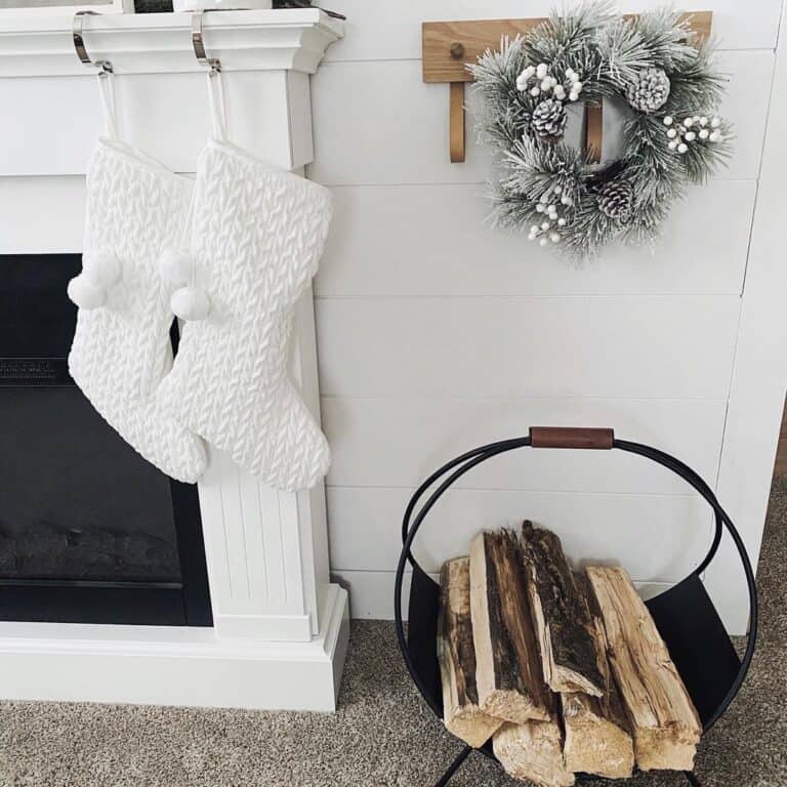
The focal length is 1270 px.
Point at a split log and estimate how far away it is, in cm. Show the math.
Pixel: (645, 675)
Edge pixels: (606, 569), (679, 770)
Apparent span = √((679 - 606)² + (770 - 569)²) = 214 px
Real span ≈ 30.9 cm
Depth = focal length · real span / apparent span = 1270 · 30.9 / 214 = 183.4 cm
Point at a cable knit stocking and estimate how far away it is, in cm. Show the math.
Pixel: (248, 314)
Edge pixels: (242, 151), (254, 473)
Apparent span = √((254 - 242)² + (473 - 151)²) = 322 px
Real span ≈ 44.4 cm
Depth = focal length · real span / apparent span = 1270 · 44.4 / 322 = 175.1 cm
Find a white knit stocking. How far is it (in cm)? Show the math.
Pixel: (130, 302)
Edge pixels: (115, 139), (152, 462)
Apparent span = √((152 - 115)² + (462 - 139)²) = 325 px
Real span ≈ 45.2 cm
Depth = focal length · real span / apparent span = 1270 · 45.2 / 325 = 176.6 cm
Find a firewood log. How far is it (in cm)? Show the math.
Pixel: (597, 714)
Edge pixels: (585, 575), (602, 774)
Apparent span = √((602 - 585)² + (774 - 575)²) = 200 px
Real span ≈ 27.4 cm
Depth = focal length · real span / apparent span = 1270 · 27.4 / 200 = 174.0 cm
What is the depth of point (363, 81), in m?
1.882
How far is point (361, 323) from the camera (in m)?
2.020
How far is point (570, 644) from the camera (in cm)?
185.8
